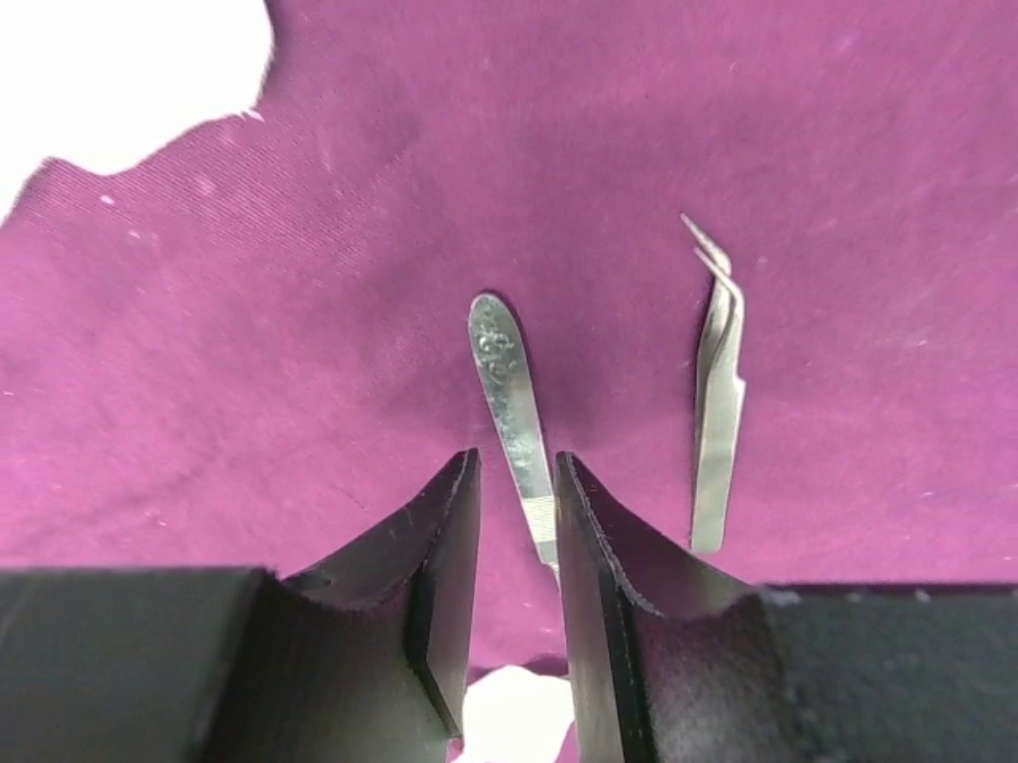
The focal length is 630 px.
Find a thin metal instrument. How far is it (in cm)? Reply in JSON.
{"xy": [719, 382], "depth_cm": 14.6}
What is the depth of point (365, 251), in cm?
12.2
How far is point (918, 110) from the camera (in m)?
0.105
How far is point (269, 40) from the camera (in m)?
0.096
